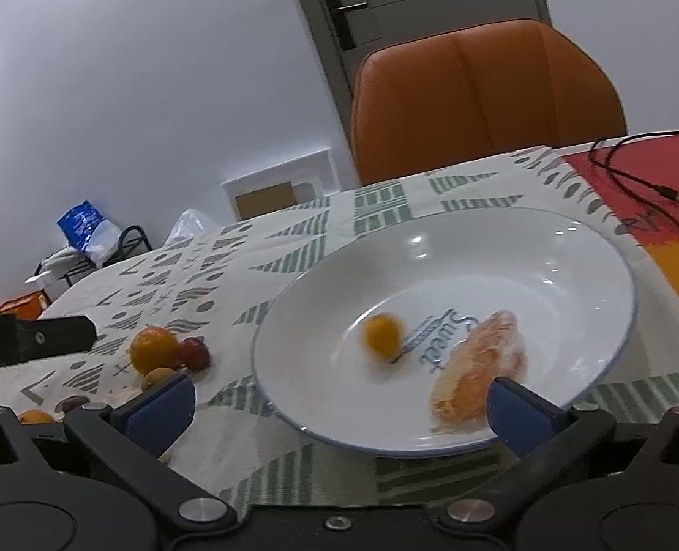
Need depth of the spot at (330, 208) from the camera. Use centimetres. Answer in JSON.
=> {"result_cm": 52.8}
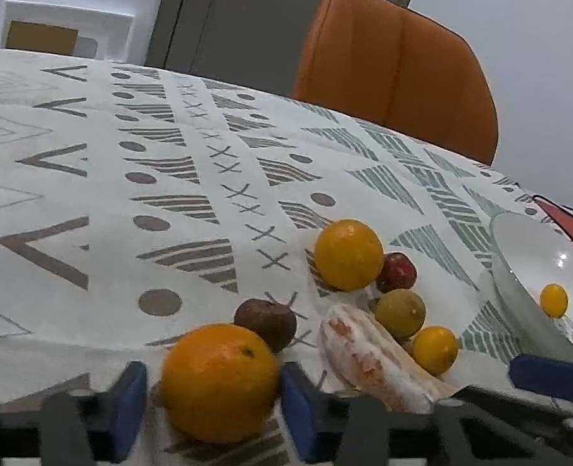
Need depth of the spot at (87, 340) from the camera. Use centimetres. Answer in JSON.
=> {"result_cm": 16.8}
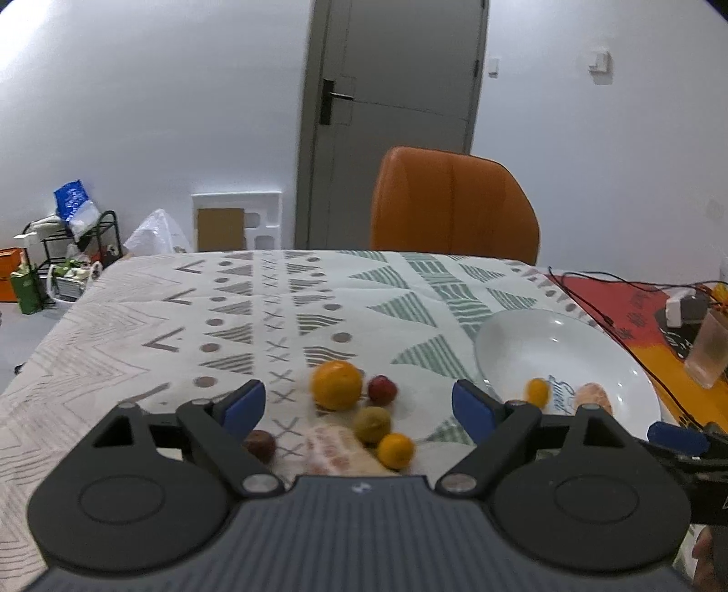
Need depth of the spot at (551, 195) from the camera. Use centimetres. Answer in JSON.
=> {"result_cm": 110.5}
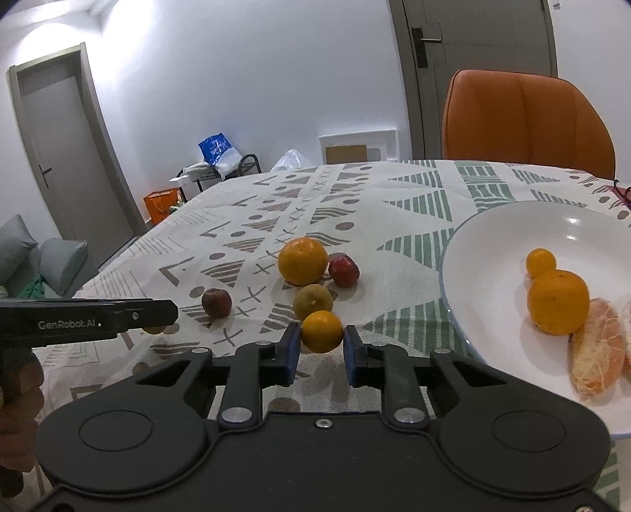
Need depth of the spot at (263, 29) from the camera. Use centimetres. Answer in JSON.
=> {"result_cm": 133.1}
